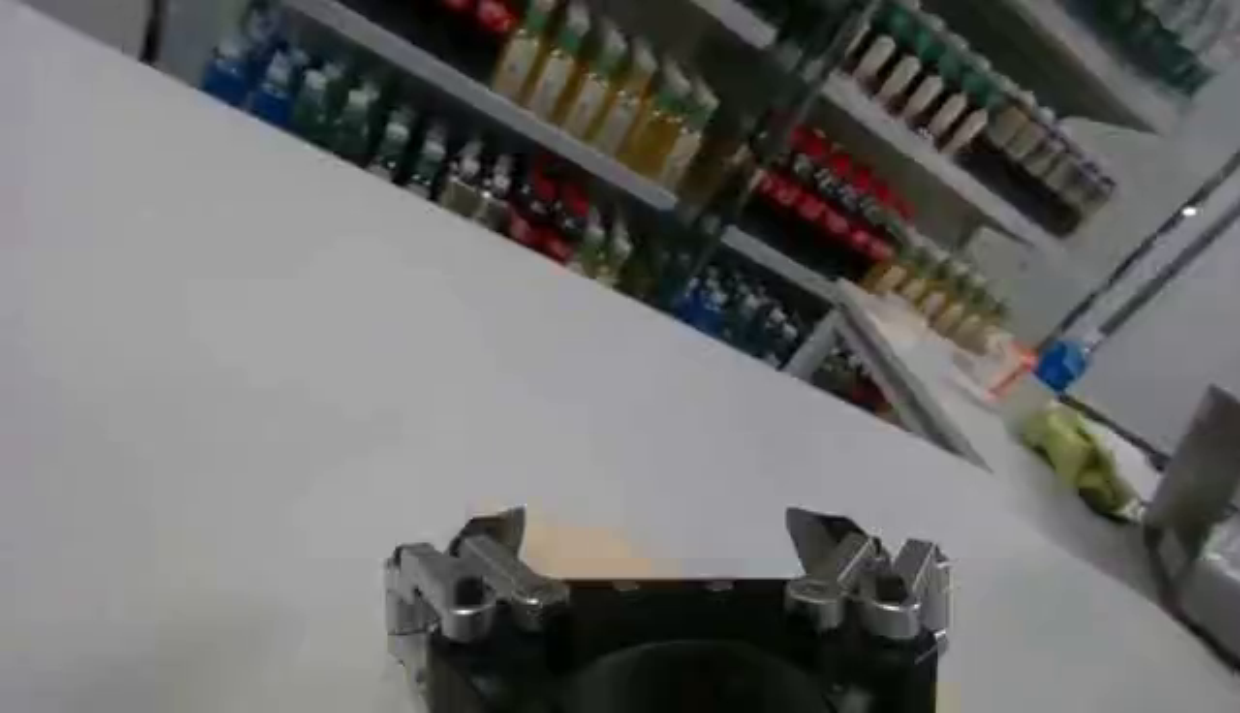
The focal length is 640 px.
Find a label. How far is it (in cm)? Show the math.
Position in the image: (591, 95)
Edge pixels: (573, 131), (598, 81)
Span in pixels = √((598 − 573)² + (131 − 81)²) = 56 px
Real span ≈ 10.4 cm
Depth = focal length × real span ÷ span in pixels = 640 × 10.4 ÷ 56 = 118.9 cm
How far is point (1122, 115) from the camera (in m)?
1.547
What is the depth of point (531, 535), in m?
0.312
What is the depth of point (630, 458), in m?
0.407
